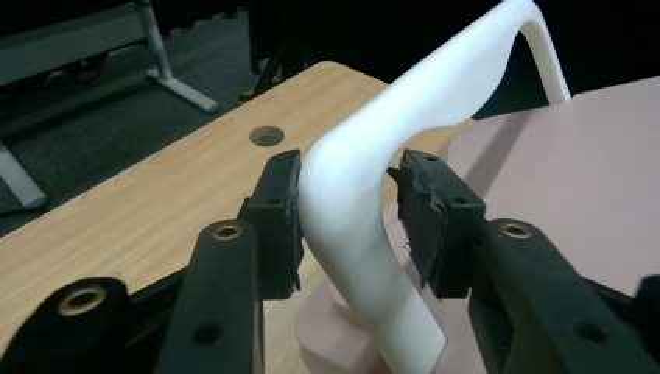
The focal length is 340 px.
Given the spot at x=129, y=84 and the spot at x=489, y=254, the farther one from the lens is the spot at x=129, y=84.
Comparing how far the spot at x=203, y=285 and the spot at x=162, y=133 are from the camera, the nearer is the spot at x=203, y=285.
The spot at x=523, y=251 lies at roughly 6.7 centimetres from the camera.
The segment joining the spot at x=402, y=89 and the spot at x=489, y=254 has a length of 5.9 centimetres.
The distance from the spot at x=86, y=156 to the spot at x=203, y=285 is 163.8 centimetres.
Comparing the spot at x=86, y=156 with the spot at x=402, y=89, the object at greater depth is the spot at x=86, y=156.
